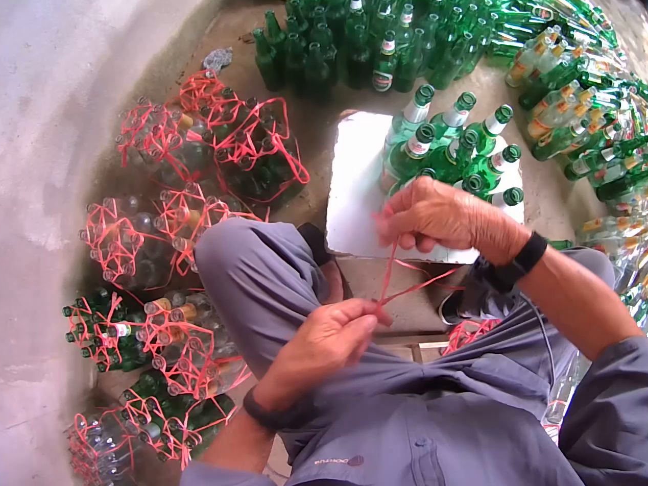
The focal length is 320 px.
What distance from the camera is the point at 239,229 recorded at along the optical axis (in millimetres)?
407

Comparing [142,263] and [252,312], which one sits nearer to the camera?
[252,312]

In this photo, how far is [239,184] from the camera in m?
0.721

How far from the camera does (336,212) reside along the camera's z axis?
2.167 ft

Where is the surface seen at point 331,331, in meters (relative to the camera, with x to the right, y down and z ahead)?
(0.006, 0.090, 0.312)

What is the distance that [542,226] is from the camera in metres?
0.839

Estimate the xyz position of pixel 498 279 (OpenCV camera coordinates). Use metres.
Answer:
(0.197, 0.044, 0.319)

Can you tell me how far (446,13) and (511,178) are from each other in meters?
0.583

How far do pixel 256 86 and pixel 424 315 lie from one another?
90.3cm

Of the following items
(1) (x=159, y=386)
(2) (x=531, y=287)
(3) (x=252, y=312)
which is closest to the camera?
(2) (x=531, y=287)

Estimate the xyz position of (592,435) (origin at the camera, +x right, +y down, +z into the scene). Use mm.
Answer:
(229, 185, 165)

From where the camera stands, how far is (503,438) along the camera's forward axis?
249 mm

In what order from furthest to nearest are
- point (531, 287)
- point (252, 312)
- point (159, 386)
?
point (159, 386)
point (252, 312)
point (531, 287)

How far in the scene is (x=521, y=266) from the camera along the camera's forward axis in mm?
285

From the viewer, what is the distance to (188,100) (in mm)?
915

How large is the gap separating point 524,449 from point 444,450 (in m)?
0.085

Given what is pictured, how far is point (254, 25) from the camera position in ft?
3.154

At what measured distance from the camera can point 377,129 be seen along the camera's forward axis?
676mm

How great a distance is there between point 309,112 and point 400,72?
33.0 centimetres

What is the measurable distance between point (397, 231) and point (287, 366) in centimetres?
18.9

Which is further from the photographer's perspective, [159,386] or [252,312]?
[159,386]

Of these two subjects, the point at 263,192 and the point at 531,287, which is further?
the point at 263,192

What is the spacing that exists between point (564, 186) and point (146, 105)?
4.328 ft
